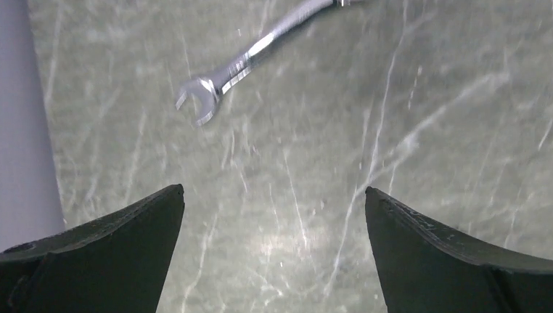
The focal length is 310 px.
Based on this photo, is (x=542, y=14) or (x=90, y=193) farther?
(x=90, y=193)

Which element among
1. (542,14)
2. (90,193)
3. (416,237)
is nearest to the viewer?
(416,237)

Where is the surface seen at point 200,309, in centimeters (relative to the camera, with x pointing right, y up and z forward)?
(-8.3, -16.7, 34.5)

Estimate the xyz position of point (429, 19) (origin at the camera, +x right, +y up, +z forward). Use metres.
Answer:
(0.128, 0.114, 0.254)

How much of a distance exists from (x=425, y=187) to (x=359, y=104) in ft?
0.307

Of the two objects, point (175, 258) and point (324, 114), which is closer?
point (324, 114)

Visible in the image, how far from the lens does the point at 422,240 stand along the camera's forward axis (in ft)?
0.282

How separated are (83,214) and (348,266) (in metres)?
0.307

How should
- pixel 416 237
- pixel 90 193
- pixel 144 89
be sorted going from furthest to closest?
pixel 90 193 → pixel 144 89 → pixel 416 237

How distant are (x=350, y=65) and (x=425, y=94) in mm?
68

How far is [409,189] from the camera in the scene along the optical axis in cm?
27.4

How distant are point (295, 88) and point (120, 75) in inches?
7.50

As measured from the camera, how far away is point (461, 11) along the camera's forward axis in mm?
248

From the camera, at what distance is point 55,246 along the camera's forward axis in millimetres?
79

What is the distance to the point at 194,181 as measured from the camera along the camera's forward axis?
0.328m

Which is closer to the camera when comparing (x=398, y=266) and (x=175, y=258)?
(x=398, y=266)

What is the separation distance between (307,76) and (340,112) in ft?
0.146

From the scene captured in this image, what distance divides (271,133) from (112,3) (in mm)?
219

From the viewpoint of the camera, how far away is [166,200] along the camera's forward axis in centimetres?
13.0

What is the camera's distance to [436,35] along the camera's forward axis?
0.835 feet

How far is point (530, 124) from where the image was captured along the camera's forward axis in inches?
9.62

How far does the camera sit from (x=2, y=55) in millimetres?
354

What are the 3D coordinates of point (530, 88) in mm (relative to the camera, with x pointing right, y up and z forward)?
(203, 54, 241)
